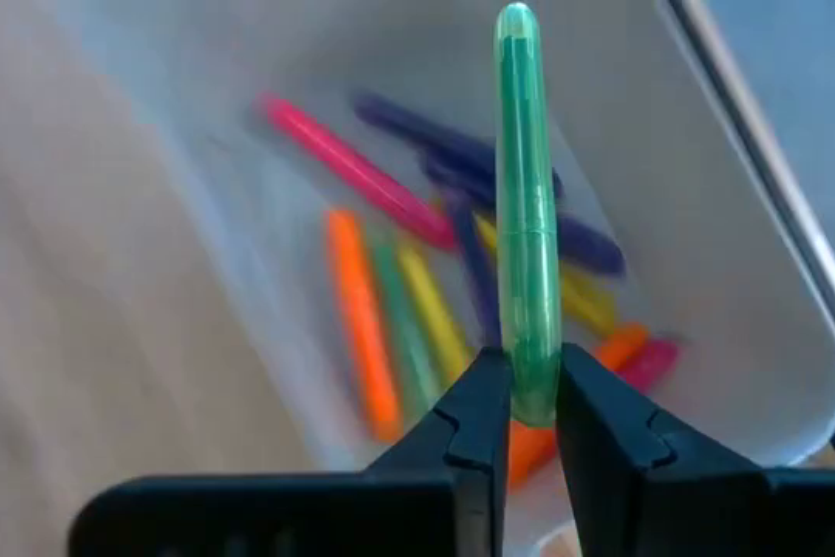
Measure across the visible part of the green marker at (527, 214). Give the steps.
Physical size ≈ 1.1 cm
Endpoints: (496, 216), (553, 213)
Apparent size = √((553 - 496)² + (216 - 213)²) = 57 px
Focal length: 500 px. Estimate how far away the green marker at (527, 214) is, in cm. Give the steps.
Depth = focal length · physical size / apparent size = 500 · 1.1 / 57 = 9.6 cm
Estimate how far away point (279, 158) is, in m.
0.195
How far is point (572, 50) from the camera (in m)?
0.182
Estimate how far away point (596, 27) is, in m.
0.168
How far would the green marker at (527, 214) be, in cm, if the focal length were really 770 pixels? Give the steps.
Depth = focal length · physical size / apparent size = 770 · 1.1 / 57 = 14.9 cm
